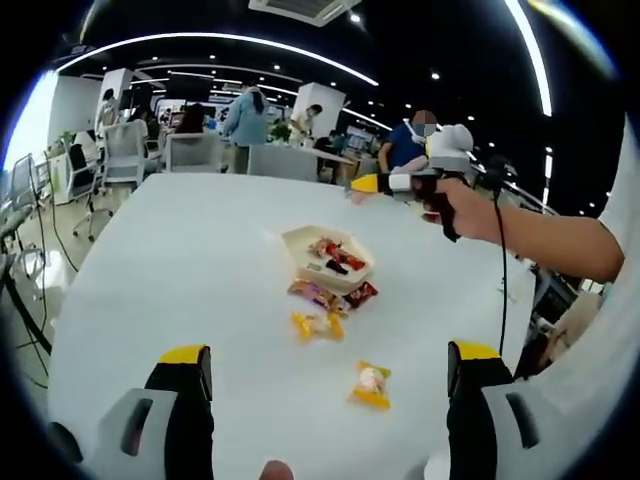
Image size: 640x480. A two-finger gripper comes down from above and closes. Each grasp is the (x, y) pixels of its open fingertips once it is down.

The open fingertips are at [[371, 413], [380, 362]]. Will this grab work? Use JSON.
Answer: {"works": true}

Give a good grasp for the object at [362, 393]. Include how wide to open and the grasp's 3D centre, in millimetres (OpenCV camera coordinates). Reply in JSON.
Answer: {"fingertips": [[360, 364], [384, 419]], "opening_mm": 89, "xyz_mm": [60, 186, 223]}

